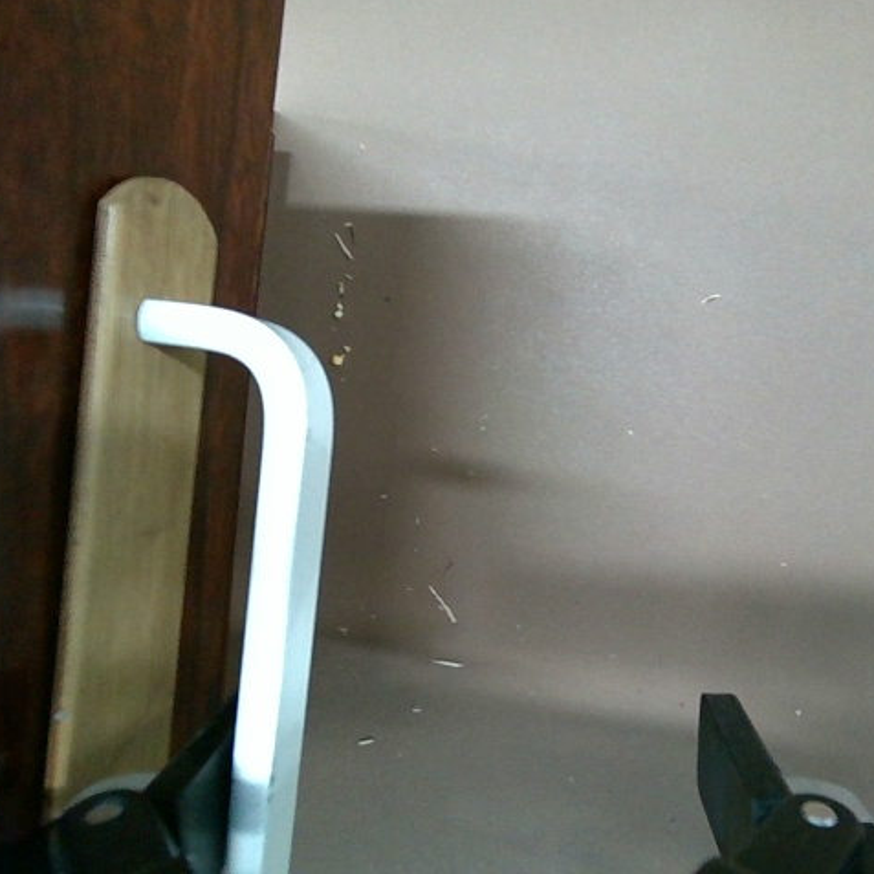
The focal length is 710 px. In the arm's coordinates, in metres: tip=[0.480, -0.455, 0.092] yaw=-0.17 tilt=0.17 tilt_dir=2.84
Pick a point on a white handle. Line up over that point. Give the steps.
White handle: at (281, 361)
Spot straight below the gripper: (556, 587)
Error right in the picture ≈ -0.020 m
Error up in the picture ≈ 0.079 m
Picture right, in the arm's axes = (cos(yaw), sin(yaw)) = (cos(-0.17), sin(-0.17)) = (0.986, -0.169)
Picture up, in the arm's axes = (-sin(yaw), cos(yaw)) = (0.169, 0.986)
Move = error right × picture right + error up × picture up = -0.020 × (0.986, -0.169) + 0.079 × (0.169, 0.986) = (-0.006, 0.081) m
Target = tip + move = (0.480, -0.455) + (-0.006, 0.081) = (0.474, -0.374) m
Distance to move = √((-0.006)² + 0.081²) = 0.081 m
Lined up already (within 0.02 m)? 0.081 ≥ 0.02, so no
